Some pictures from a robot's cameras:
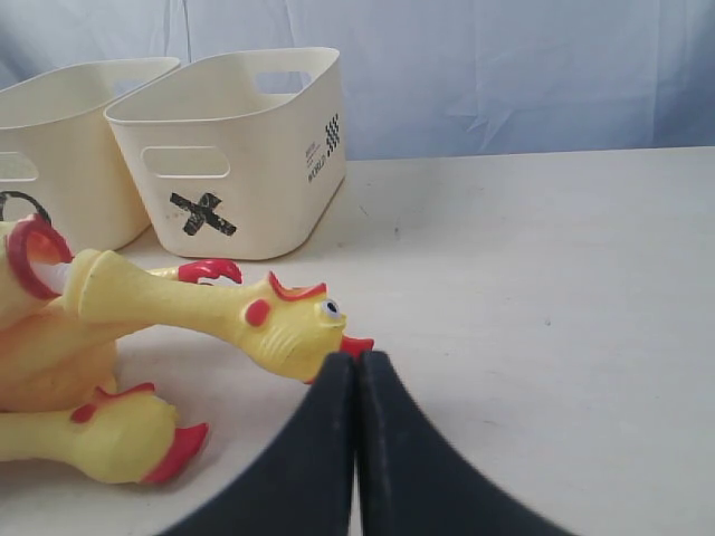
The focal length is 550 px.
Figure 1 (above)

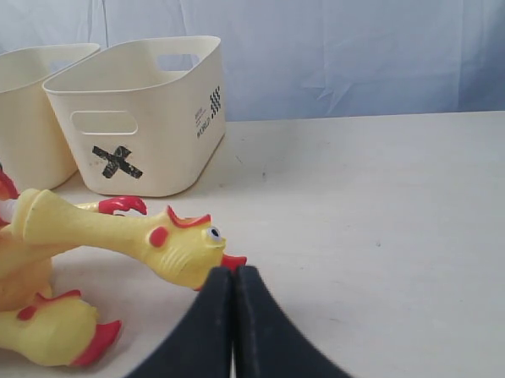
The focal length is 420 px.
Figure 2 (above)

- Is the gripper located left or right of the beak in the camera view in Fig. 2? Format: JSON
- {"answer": "right"}
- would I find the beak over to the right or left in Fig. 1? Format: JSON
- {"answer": "left"}
